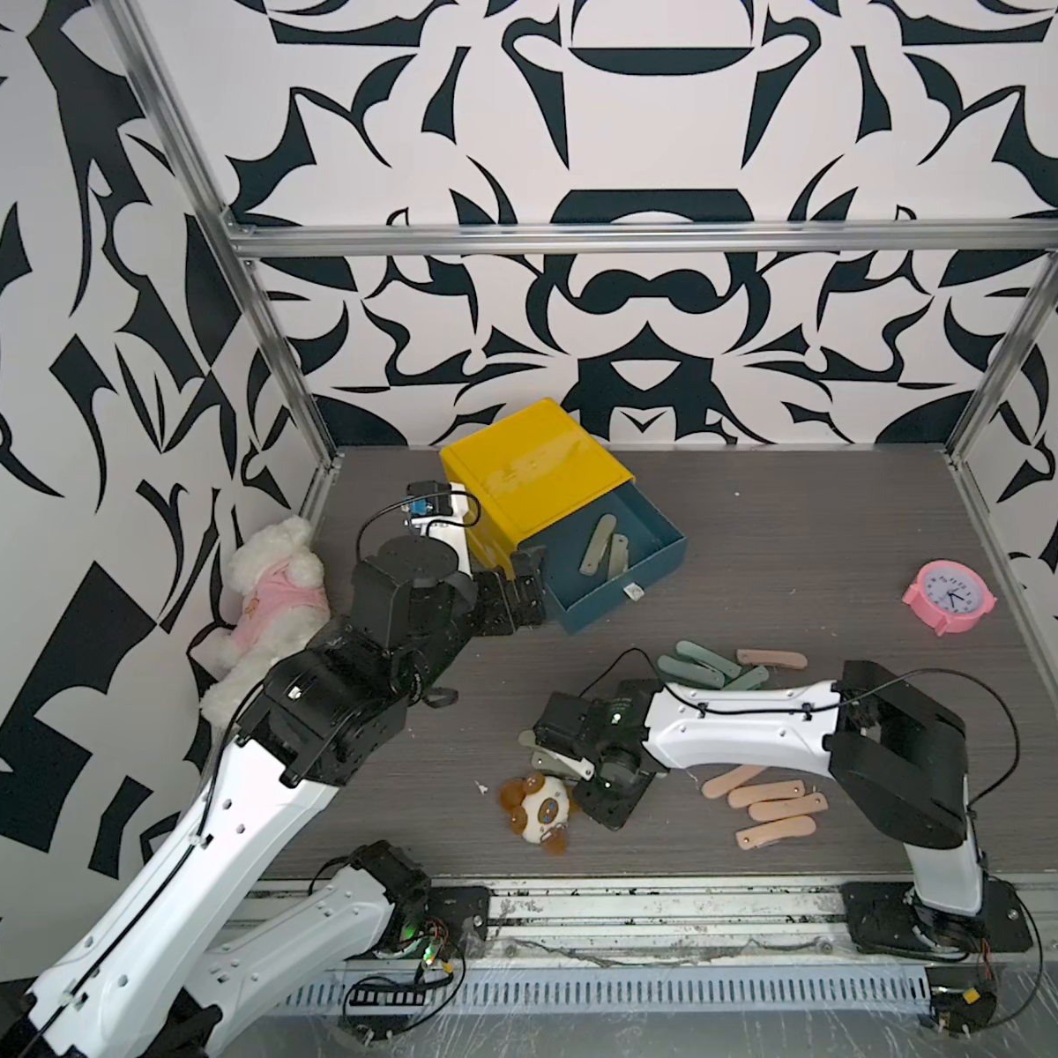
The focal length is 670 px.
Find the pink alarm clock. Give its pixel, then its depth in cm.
(947, 596), 100.6 cm
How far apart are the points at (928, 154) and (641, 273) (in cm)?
41.0
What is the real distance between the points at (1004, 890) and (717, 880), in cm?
33.0
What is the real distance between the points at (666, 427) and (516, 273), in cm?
39.3
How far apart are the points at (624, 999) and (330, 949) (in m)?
0.325
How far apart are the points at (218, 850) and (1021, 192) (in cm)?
114.7
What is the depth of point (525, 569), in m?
0.589
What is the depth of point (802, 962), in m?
0.736
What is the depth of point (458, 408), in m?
1.202
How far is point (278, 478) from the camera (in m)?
1.110
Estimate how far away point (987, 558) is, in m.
1.106
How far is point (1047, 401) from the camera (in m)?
1.032
